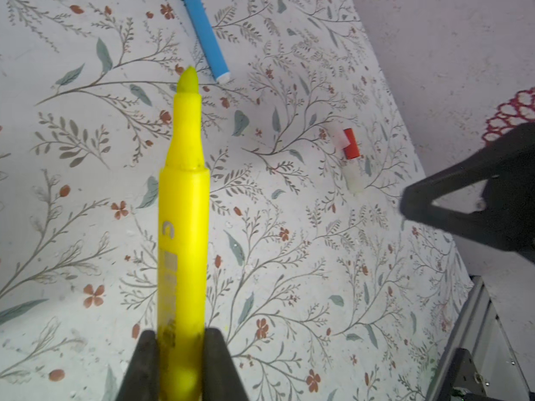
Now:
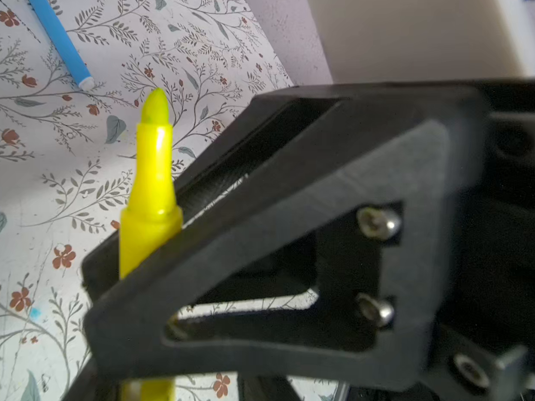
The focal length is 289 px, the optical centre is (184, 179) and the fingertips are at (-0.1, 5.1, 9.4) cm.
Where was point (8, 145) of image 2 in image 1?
[164, 124]
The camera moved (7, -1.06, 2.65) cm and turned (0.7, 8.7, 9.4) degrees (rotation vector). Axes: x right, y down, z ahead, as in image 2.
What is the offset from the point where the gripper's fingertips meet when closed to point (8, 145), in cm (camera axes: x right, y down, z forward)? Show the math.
Same point in image 1: (164, 124)
Lens distortion: small
Without the rotation = (164, 124) rotated by (-0.7, -8.7, -9.4) degrees = (111, 134)
Parallax in x = 111 − 8 = 103 px
Pixels from centre = 111 − 184 = -73 px
Depth = (focal length × move right − pixels from centre × move ahead) ÷ parallax = (289 × 7 − (-73) × 2.65) ÷ 103 = (2023 − (-193.45)) ÷ 103 = 2216.45 ÷ 103 = 21.5 cm
Right of the camera ≈ -13.0 cm
Down from the camera ≈ -2.4 cm
From the fingertips = (right, down, depth) − fingertips = (-13.0, -2.4, 21.5) − (-0.1, 5.1, 9.4) = (-12.9, -7.5, 12.1) cm
Between the fingers? no
